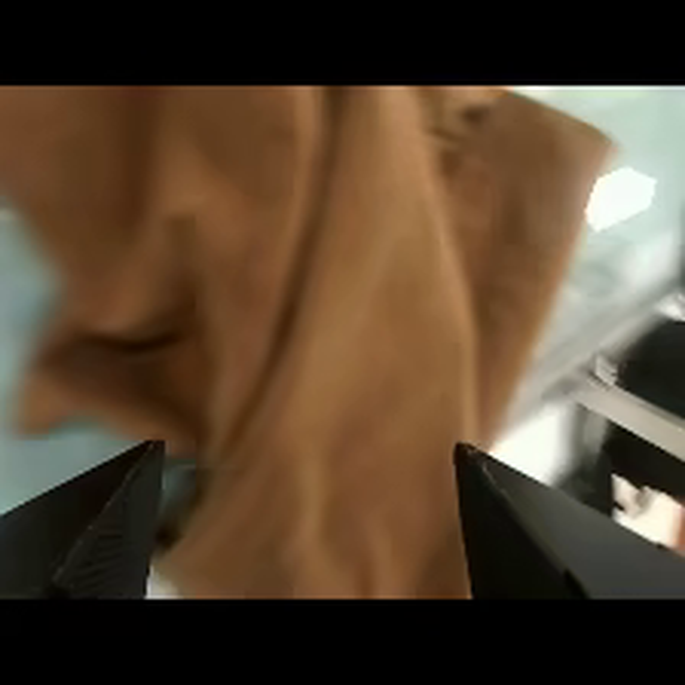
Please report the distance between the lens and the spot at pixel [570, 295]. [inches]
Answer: Around 19.5in.
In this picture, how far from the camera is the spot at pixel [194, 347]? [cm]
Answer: Its depth is about 27.0cm.
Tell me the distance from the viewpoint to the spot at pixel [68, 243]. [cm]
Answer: Estimated at 22.4cm.
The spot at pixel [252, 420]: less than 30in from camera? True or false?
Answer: true
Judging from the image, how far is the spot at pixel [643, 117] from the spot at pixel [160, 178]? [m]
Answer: Somewhere around 0.383m.
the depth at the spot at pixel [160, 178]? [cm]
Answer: Looks like 23.7cm.
